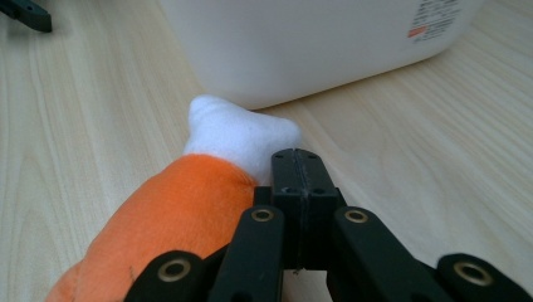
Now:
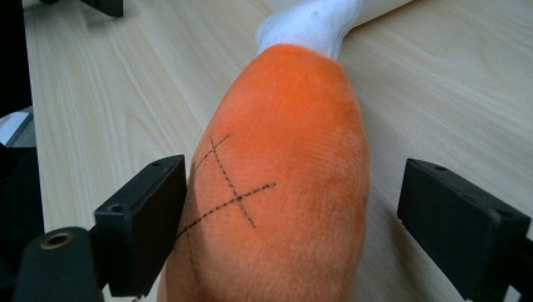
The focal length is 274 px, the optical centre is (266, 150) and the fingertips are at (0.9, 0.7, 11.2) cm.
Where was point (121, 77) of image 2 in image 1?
[30, 107]
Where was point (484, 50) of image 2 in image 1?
[383, 153]
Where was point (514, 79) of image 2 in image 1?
[401, 190]
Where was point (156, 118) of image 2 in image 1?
[56, 167]
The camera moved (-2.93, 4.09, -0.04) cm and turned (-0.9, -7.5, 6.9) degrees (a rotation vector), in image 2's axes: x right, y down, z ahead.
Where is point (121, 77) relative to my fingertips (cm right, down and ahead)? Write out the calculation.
Match in image 1: (30, 107)
Lens distortion: small
With the camera's turn undone = (30, 107) rotated by (0.9, 7.5, -6.9) degrees = (83, 131)
Shift in y = 131 - 77 = 54 px
Pixels from centre = 131 - 150 = -19 px
Depth = (focal length · move down - pixels from centre · move ahead) / shift = (274 · 4.09 - (-19) · (-0.04)) / 54 = (1120.66 - 0.76) / 54 = 1119.9 / 54 = 20.7 cm
Right of the camera = (x - centre x) · depth / focal length = (121 - 266) · 20.7 / 274 = -11.0 cm
Down from the camera = (y - centre y) · depth / focal length = (77 - 150) · 20.7 / 274 = -5.5 cm
From the fingertips = (right, down, depth) - fingertips = (-11.0, -5.5, 20.7) - (0.9, 0.7, 11.2) = (-11.9, -6.2, 9.5) cm
Between the fingers? no
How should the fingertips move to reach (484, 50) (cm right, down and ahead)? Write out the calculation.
Match in image 1: (383, 153)
Lens distortion: small
With the camera's turn undone = (383, 153) rotated by (0.9, 7.5, -6.9) degrees = (427, 131)
Shift in y = 131 - 50 = 81 px
Pixels from centre = 131 - 150 = -19 px
Depth = (focal length · move down - pixels from centre · move ahead) / shift = (274 · 4.09 - (-19) · (-0.04)) / 81 = (1120.66 - 0.76) / 81 = 1119.9 / 81 = 13.8 cm
Right of the camera = (x - centre x) · depth / focal length = (484 - 266) · 13.8 / 274 = 11.0 cm
Down from the camera = (y - centre y) · depth / focal length = (50 - 150) · 13.8 / 274 = -5.0 cm
From the fingertips = (right, down, depth) - fingertips = (11.0, -5.0, 13.8) - (0.9, 0.7, 11.2) = (10.1, -5.7, 2.6) cm
Between the fingers? no
